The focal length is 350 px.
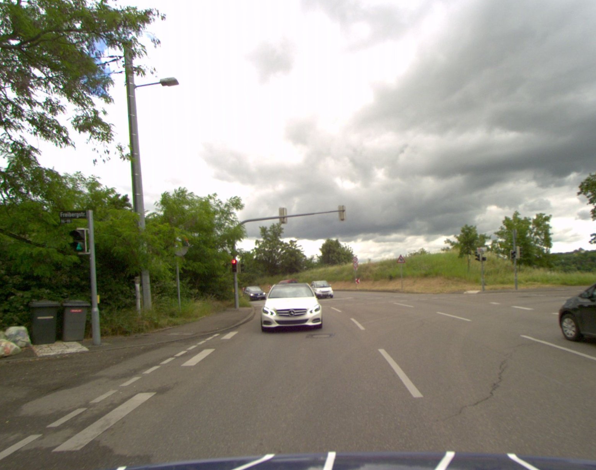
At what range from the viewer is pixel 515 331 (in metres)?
8.19

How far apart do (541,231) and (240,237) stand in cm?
4470

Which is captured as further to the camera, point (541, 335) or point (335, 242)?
point (335, 242)

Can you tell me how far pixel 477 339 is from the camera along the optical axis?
772 cm

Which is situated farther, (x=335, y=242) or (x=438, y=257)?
(x=335, y=242)

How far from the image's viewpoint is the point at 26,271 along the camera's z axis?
9.40 meters

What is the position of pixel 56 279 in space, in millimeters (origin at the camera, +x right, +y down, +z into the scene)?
(-6725, 1319, 10581)

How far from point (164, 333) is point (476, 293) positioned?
767 inches

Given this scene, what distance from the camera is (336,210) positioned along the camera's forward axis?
75.0 ft

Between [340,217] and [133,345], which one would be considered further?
[340,217]

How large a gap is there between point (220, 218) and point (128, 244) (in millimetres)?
9007

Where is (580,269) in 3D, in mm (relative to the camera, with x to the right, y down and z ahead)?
(24116, 2868, 27377)

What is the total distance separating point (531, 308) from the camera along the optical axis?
1295 cm

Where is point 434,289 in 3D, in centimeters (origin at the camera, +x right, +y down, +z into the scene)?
(1106, 435, 2683)

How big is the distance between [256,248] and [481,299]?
51.9 meters

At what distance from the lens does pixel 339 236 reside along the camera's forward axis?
6707 cm

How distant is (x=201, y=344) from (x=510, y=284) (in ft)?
81.4

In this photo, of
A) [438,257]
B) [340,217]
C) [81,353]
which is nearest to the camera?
[81,353]

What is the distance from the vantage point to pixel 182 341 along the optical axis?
10.1m

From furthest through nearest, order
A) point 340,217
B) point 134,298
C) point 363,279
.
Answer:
point 363,279
point 340,217
point 134,298

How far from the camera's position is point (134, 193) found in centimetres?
1321

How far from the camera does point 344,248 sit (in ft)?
221

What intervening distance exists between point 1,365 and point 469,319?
39.9ft
